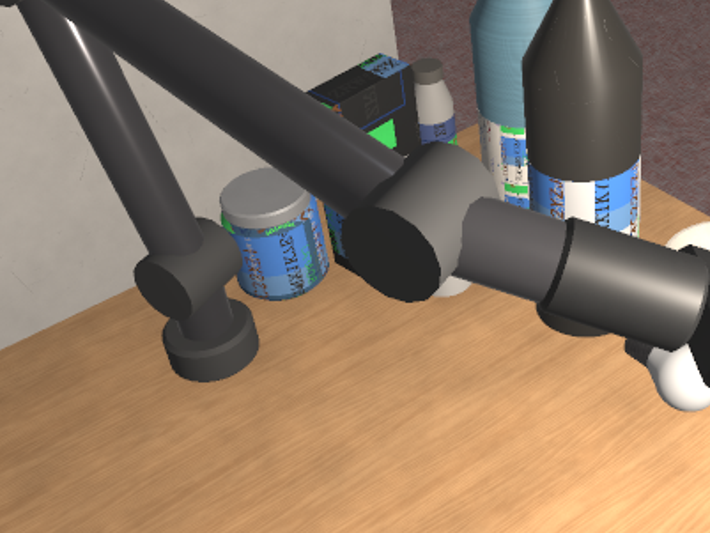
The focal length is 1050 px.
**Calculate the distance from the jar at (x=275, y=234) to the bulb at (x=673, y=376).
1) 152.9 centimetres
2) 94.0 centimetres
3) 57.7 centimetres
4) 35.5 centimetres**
4

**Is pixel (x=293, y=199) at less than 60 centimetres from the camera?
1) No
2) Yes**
1

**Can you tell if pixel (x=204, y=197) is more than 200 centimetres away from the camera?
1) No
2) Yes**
1

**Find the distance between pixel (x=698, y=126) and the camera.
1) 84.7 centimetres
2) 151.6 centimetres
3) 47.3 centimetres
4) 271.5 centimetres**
4

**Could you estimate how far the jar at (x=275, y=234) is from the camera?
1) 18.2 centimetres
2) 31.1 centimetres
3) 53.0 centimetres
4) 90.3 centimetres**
4

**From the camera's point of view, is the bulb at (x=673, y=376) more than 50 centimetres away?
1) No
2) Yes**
2

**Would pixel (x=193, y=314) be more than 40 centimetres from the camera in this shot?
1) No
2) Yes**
2

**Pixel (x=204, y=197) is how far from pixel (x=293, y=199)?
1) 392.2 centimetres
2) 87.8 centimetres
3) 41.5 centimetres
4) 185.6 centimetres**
3

